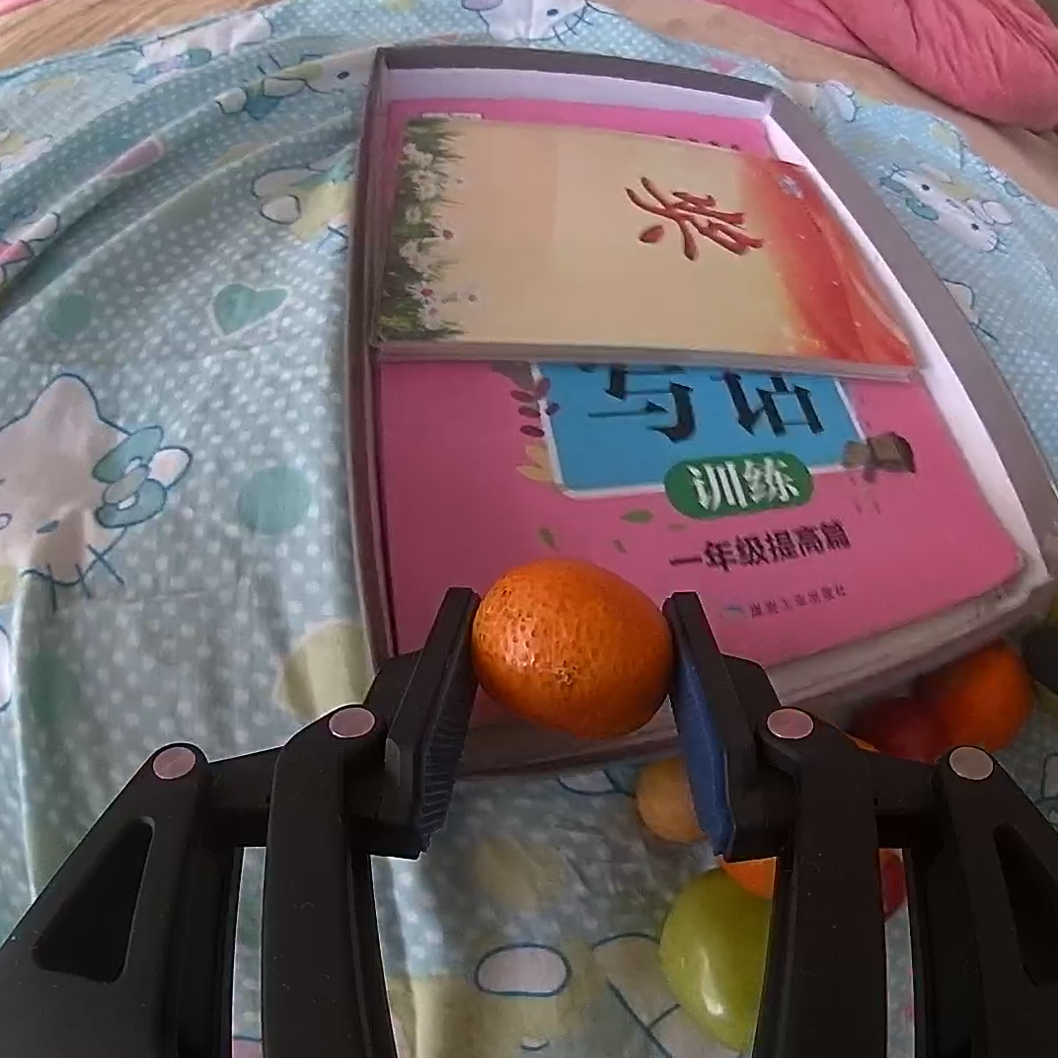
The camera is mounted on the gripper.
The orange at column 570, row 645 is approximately 0.035 metres in width.
